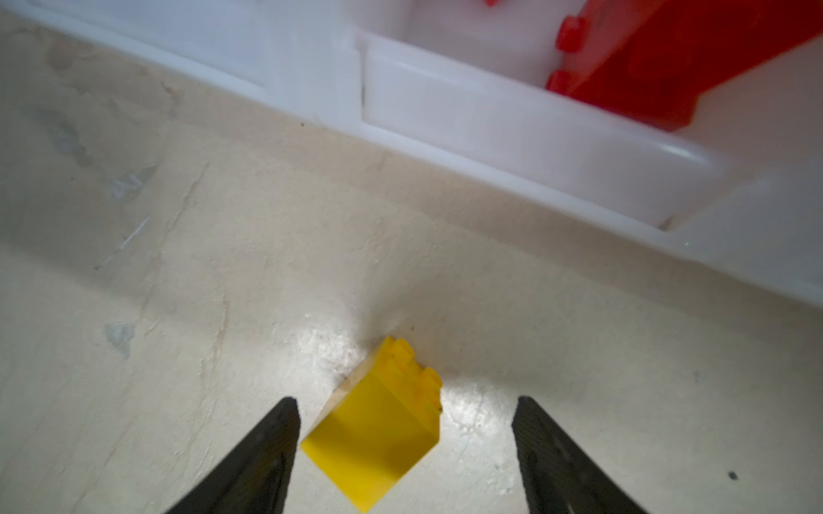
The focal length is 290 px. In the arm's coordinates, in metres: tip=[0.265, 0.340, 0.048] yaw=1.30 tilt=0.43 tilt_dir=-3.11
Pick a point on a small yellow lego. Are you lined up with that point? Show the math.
Small yellow lego: at (378, 436)
Where the gripper would land: (405, 411)
Error right in the image ≈ -0.009 m
Error up in the image ≈ -0.010 m
Image right, in the arm's axes = (cos(yaw), sin(yaw)) = (cos(1.30), sin(1.30)) = (0.267, 0.964)
Image up, in the arm's axes = (-sin(yaw), cos(yaw)) = (-0.964, 0.267)
Move = error right × image right + error up × image up = -0.009 × (0.267, 0.964) + (-0.010) × (-0.964, 0.267) = (0.007, -0.011) m
New position = tip + move = (0.265, 0.340) + (0.007, -0.011) = (0.272, 0.329) m
Length of the move = √(0.007² + (-0.011)²) = 0.013 m
Lined up (within 0.02 m)? 0.013 < 0.02, so yes
